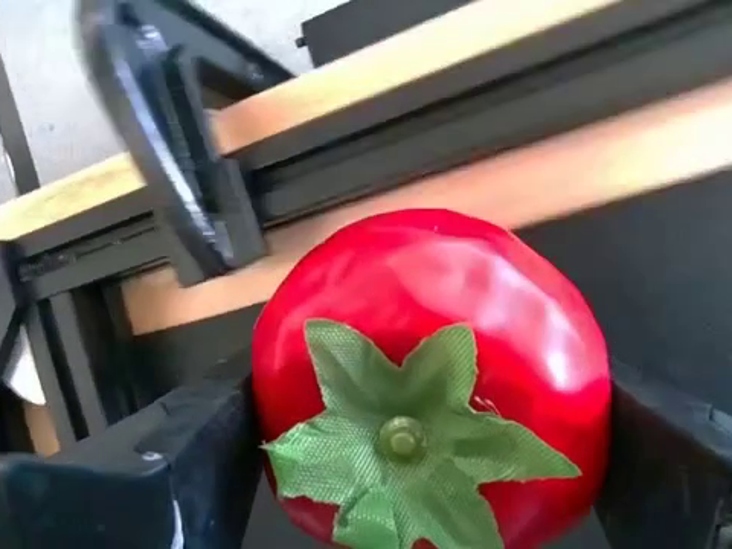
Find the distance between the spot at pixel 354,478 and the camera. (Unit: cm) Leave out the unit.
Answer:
7.5
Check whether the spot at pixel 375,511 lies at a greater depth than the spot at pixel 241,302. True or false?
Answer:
False.
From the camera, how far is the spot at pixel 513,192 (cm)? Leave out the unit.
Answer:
12.0
